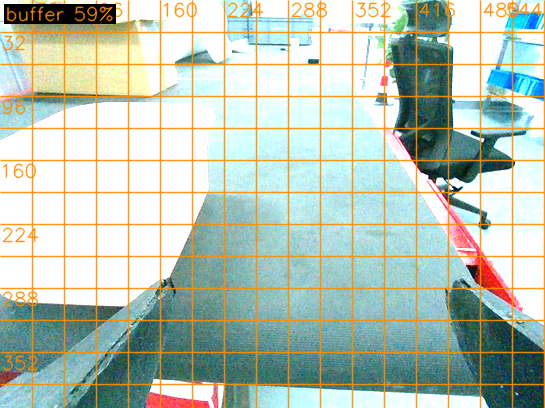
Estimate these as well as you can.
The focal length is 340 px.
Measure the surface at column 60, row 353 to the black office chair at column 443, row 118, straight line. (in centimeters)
163.0
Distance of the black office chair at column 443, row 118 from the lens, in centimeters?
153.3
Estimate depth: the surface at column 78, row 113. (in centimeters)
52.6
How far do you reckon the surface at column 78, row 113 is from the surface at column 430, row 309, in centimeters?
56.7
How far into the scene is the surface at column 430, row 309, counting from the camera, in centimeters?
38.8
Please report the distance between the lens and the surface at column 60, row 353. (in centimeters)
34.9
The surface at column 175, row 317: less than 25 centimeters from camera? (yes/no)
No
